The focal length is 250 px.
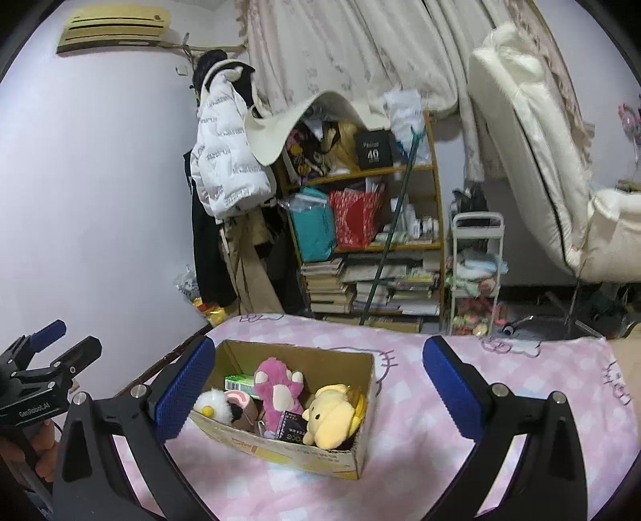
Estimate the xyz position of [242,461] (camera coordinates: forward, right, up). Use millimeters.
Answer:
(267, -112, -287)

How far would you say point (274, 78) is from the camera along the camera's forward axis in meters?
1.07

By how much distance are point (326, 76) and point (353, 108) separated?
43.6 centimetres

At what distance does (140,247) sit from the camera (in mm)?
1037

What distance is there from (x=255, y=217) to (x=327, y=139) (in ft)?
1.71

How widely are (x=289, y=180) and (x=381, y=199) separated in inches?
17.02

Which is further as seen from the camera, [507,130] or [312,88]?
[312,88]

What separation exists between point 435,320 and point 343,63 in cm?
143.0

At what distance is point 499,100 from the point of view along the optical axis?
1.434 feet

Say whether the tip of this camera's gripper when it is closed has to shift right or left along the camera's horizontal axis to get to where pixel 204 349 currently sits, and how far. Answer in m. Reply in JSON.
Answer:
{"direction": "left", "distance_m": 0.050}

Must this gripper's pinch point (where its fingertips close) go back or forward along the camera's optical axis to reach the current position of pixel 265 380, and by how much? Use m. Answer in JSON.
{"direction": "forward", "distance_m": 0.185}

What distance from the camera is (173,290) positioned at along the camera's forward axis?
3.927ft

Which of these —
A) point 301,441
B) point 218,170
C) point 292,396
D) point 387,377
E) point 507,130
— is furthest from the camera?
point 218,170

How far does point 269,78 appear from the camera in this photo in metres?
1.07

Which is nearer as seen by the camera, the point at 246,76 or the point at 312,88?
the point at 246,76

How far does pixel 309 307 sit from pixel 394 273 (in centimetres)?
48.6

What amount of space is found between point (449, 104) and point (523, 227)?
70.5cm

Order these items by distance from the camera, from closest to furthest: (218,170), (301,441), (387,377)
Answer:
1. (301,441)
2. (387,377)
3. (218,170)

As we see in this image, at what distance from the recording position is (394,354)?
1.426ft

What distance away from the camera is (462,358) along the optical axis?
1.244ft

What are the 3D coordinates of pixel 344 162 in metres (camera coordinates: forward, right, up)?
(1.027, 0.111, 0.461)

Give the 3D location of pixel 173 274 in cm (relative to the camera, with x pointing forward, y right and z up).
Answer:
(119.4, -80.5, -4.6)

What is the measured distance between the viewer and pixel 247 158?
866 mm

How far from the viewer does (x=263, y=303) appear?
1.28 m

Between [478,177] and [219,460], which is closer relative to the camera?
[219,460]

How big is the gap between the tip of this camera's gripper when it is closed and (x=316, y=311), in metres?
1.17

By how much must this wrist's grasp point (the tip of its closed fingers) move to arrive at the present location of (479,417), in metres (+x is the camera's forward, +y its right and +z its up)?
(-0.076, 0.048, -0.010)
